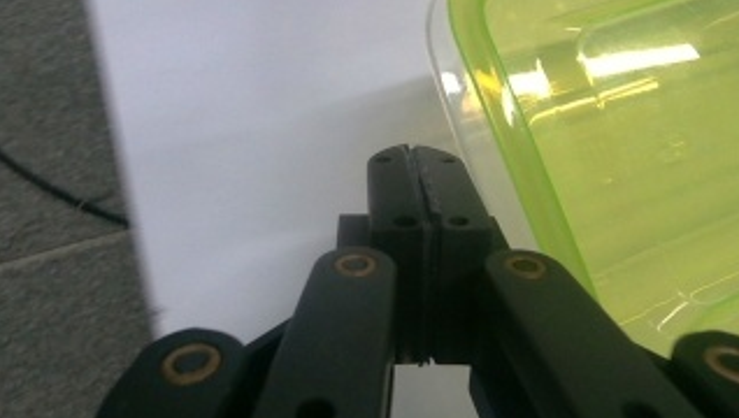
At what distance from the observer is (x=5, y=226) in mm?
806

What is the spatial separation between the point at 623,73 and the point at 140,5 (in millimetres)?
143

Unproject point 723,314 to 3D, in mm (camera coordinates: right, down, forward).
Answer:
(108, 32, 152)

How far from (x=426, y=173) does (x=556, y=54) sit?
0.074 meters

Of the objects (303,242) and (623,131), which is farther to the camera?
(623,131)

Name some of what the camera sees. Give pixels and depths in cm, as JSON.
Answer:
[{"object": "lime-green lid", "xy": [675, 121], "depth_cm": 15.7}]

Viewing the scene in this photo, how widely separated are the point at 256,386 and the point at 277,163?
0.075 metres

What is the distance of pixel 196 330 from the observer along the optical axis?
0.219ft

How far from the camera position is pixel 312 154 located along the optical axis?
0.134 metres

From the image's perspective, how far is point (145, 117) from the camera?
130mm

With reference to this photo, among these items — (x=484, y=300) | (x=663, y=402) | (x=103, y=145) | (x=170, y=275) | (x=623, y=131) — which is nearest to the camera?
(x=663, y=402)

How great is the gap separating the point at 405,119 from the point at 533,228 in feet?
0.151

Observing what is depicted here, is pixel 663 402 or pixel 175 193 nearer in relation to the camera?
pixel 663 402

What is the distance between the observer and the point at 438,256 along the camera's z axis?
85mm

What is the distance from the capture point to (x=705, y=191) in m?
0.156

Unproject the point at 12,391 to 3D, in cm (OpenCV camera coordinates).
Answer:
(-54.2, 27.7, 77.2)

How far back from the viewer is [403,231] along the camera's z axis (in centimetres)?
8.4

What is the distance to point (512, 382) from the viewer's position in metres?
0.070
